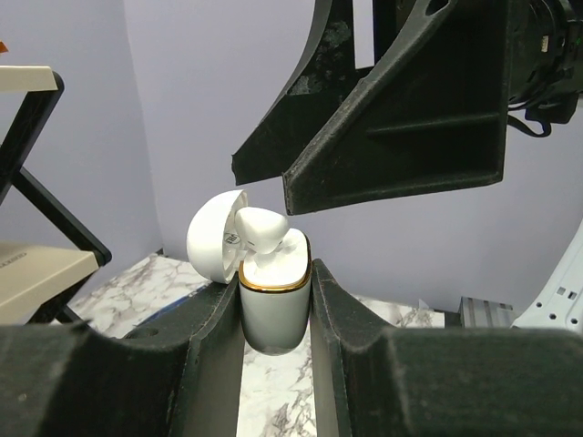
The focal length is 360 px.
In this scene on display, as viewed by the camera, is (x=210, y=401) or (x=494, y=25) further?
(x=494, y=25)

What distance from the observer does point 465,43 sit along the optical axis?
0.12 metres

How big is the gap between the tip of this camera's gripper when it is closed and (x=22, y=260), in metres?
0.40

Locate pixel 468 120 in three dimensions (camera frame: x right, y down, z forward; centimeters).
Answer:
(5.9, -3.5, 12.0)

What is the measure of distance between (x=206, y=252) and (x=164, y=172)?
32.87 inches

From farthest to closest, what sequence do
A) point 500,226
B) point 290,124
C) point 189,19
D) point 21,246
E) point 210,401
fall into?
point 189,19
point 500,226
point 21,246
point 290,124
point 210,401

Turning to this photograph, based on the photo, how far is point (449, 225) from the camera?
668mm

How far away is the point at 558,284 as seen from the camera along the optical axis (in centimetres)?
38.4

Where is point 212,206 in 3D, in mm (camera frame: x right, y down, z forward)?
(-25, -5, 112)

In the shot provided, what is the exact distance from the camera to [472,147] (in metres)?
0.13

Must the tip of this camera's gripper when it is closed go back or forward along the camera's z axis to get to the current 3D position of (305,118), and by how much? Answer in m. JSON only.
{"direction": "forward", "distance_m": 0.047}

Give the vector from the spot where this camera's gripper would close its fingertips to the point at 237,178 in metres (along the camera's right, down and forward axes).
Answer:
(-0.024, -0.042, 0.040)

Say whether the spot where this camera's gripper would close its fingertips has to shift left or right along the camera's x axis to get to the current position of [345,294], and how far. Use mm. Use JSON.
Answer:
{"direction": "right", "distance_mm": 21}

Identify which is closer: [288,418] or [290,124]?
[290,124]

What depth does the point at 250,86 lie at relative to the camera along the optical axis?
711 millimetres

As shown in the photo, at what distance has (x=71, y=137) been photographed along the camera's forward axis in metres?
0.68

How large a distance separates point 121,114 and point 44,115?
17.45 inches

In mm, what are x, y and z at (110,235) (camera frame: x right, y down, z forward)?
(-413, 28, 799)

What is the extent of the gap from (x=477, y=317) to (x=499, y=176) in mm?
631

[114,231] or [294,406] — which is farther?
[114,231]

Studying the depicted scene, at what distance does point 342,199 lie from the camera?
11.6 centimetres

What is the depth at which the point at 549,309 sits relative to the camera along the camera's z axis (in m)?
0.38

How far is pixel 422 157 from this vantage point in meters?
0.12

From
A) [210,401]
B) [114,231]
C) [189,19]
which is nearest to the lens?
[210,401]

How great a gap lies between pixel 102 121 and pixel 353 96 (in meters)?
0.77

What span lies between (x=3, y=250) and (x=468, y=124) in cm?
53.1

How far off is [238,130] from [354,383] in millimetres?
752
